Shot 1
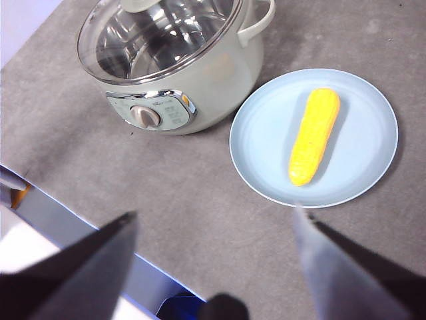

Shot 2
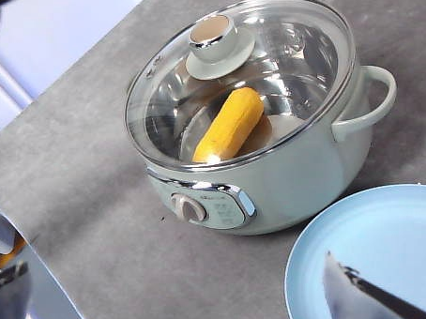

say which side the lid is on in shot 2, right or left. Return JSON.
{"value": "right"}
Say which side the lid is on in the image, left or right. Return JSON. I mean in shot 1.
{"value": "left"}
